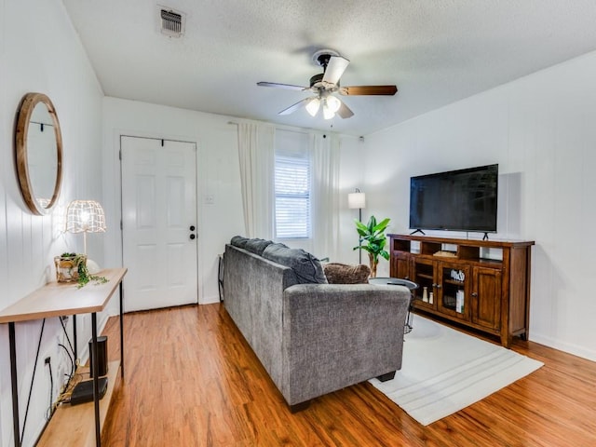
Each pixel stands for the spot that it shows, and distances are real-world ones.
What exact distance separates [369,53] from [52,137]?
93.2 inches

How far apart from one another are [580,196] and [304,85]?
274cm

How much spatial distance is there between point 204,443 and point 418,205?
337 cm

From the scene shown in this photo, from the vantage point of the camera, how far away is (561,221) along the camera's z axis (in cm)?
260

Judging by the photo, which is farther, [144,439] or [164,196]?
[164,196]

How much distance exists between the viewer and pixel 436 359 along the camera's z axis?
2.38 metres

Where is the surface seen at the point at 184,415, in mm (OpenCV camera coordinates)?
(-678, 1152, 1724)

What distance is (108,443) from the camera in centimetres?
150

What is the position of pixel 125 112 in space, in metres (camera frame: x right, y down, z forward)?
(-2.09, -1.34, 3.47)

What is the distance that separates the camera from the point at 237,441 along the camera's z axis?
60.0 inches

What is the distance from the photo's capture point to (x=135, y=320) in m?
3.27

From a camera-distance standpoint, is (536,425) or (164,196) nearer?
(536,425)

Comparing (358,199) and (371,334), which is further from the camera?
(358,199)

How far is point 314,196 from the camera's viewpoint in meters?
4.57

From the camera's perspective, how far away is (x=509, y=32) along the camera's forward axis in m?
2.13

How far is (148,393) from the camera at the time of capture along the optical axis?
1.94 m

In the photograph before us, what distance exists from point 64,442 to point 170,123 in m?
3.33

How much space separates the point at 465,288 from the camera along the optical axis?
9.62 ft

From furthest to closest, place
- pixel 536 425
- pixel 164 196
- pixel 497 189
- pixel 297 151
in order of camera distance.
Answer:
pixel 297 151 → pixel 164 196 → pixel 497 189 → pixel 536 425

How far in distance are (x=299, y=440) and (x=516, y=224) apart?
287 centimetres

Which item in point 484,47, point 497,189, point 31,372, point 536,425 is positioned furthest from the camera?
point 497,189

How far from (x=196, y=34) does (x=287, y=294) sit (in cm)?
207

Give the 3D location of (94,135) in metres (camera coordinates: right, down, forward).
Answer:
(-2.10, -0.91, 2.96)
